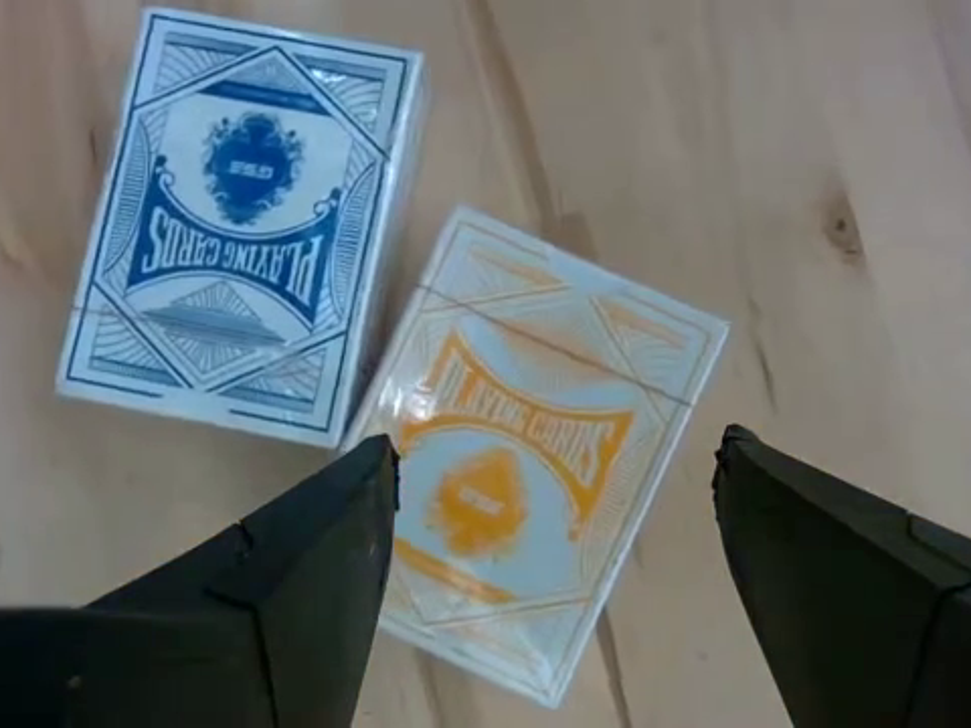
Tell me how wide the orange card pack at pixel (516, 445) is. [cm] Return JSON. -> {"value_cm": 6.6}
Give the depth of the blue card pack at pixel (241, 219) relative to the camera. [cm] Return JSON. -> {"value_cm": 14.6}
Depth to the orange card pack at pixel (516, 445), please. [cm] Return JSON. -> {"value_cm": 14.2}
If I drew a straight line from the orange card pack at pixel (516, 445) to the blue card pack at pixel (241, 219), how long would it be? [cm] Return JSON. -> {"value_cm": 7.9}
